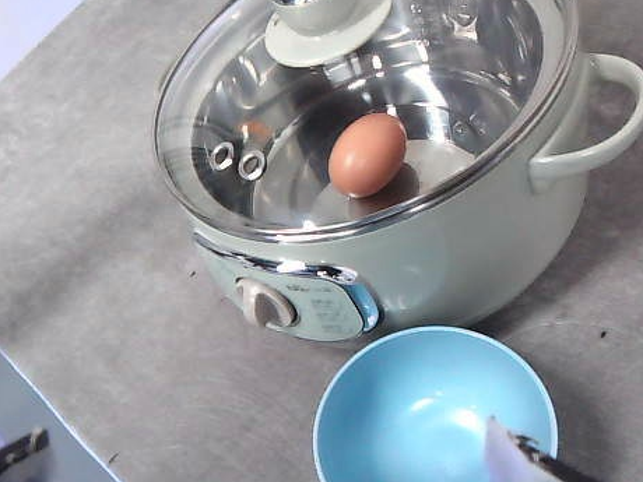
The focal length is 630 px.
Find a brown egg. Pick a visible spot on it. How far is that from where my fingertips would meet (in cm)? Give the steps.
Where the fingertips would meet: pixel (276, 446), depth: about 13.4 cm
Brown egg: pixel (366, 158), depth: about 38.6 cm
Forward = object depth - fingertip depth = 38.6 - 13.4 = 25.2 cm
Right of the fingertips: about 5.5 cm
Down from the fingertips: about -12.8 cm
Total distance = sqrt(forward^2 + right^2 + down^2) = sqrt(25.2^2 + 5.5^2 + (-12.8)^2) = 28.8 cm
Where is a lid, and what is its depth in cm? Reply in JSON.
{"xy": [481, 53], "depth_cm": 38.5}
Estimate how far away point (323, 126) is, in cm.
44.9
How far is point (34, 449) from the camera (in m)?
0.117
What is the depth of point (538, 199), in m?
0.315
